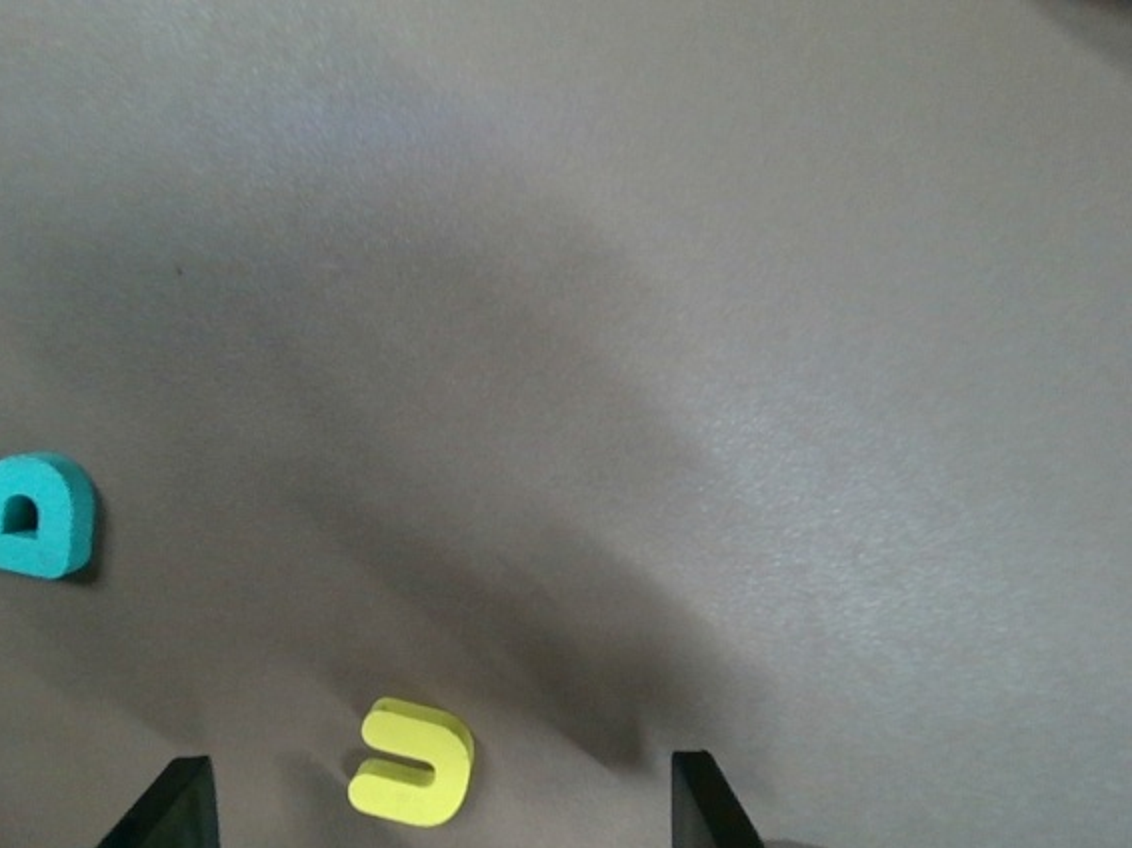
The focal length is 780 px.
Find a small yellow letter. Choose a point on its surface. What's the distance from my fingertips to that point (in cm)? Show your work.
Where the fingertips would meet: pixel (445, 765), depth ~ 16.4 cm
Small yellow letter: pixel (411, 761), depth ~ 16.8 cm
Ahead = object depth - fingertip depth = 16.8 - 16.4 = 0.4 cm
Right of the fingertips ~ -0.8 cm
Down from the fingertips ~ 0.1 cm
Distance = sqrt(ahead**2 + right**2 + down**2) = sqrt(0.4**2 + (-0.8)**2 + 0.1**2) = 0.9 cm
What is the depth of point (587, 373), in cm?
15.5
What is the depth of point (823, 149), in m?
0.15
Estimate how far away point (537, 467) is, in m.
0.16
